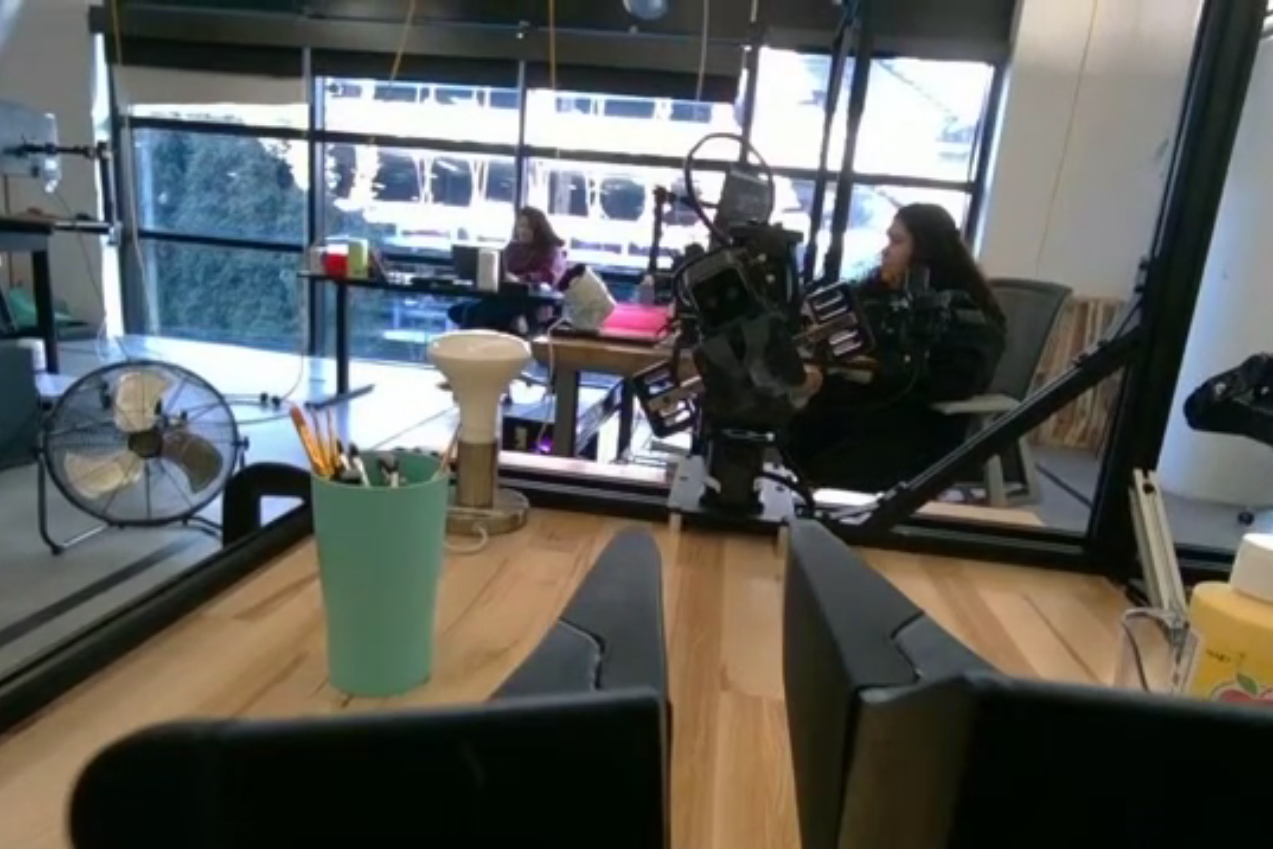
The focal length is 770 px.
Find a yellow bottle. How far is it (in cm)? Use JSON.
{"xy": [1257, 653], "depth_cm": 31.0}
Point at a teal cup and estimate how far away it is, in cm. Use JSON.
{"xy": [378, 522], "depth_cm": 41.7}
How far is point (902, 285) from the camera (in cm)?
208.3
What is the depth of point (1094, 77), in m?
3.776
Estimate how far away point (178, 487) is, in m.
2.645
